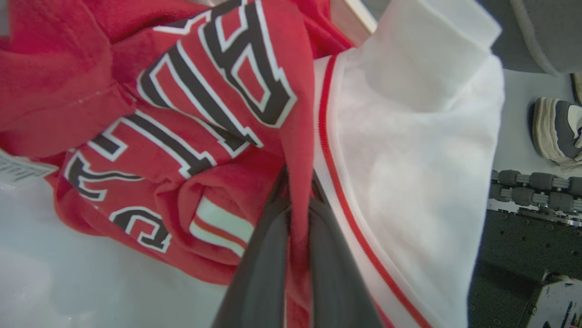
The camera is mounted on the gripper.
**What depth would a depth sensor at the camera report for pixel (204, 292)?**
15.4 centimetres

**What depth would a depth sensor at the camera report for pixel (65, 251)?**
12.5 centimetres

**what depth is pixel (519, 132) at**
46.7 centimetres

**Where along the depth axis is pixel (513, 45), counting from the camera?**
23.8 centimetres

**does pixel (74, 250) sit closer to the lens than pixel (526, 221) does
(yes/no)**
Yes

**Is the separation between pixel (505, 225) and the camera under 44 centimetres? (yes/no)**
Yes

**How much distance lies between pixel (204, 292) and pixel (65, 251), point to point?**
8.9 centimetres

